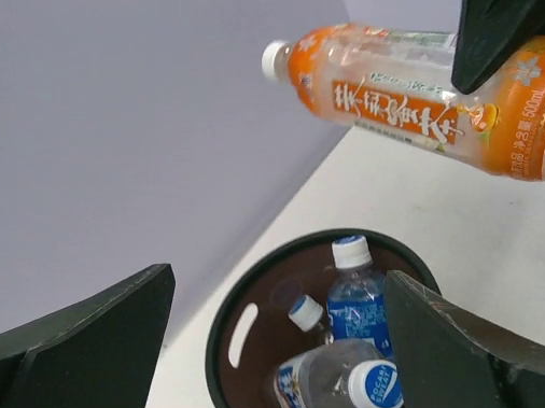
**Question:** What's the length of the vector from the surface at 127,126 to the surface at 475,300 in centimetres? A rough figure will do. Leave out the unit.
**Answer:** 53

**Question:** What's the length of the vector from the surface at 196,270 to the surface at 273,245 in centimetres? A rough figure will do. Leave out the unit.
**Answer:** 14

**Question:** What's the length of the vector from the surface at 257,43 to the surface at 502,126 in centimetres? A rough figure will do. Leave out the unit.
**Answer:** 61

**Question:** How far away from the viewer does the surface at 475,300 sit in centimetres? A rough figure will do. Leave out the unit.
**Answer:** 53

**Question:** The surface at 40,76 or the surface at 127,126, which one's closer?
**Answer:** surface at 40,76

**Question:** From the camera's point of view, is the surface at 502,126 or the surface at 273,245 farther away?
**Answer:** surface at 273,245

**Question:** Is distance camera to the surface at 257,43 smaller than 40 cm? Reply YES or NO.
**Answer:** NO

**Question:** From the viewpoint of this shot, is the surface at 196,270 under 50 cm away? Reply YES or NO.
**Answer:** NO

